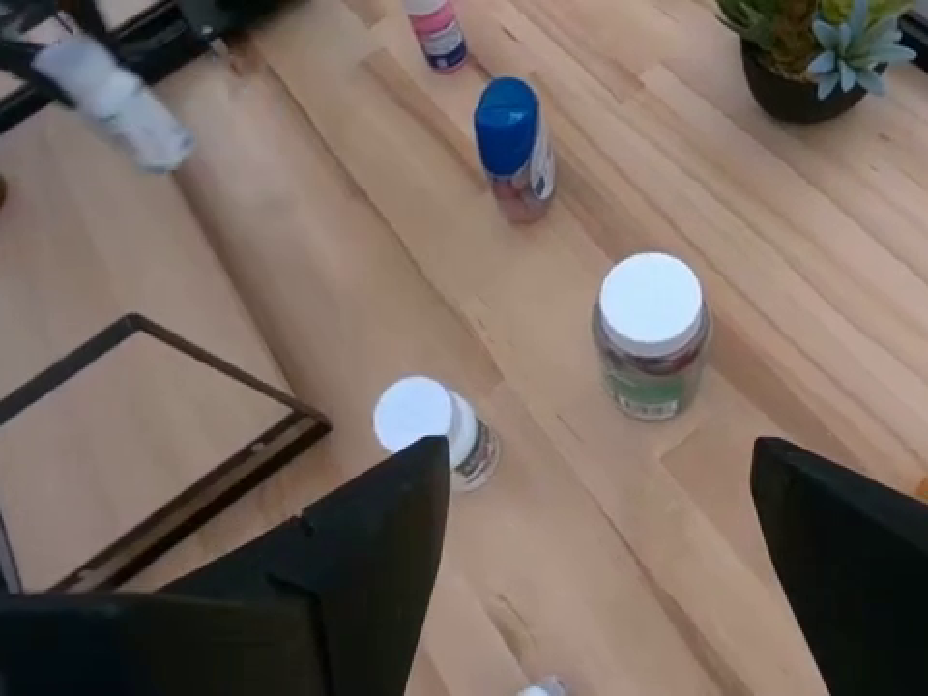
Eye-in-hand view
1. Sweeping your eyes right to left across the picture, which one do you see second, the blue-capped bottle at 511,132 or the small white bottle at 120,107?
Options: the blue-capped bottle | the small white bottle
the small white bottle
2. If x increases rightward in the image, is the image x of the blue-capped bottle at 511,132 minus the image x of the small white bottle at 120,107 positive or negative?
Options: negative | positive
positive
